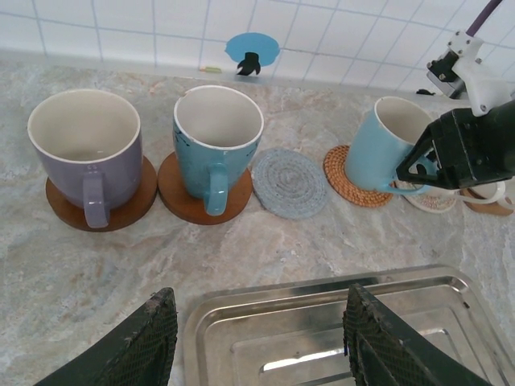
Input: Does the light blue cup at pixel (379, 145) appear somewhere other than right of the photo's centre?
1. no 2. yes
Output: 1
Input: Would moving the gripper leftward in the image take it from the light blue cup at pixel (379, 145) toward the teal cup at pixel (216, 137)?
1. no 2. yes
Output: 2
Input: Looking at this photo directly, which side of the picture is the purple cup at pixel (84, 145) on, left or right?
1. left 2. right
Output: 1
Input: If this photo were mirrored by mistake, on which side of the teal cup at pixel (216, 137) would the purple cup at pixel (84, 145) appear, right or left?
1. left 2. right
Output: 2
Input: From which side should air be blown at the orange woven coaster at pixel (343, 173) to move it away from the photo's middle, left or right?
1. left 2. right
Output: 1
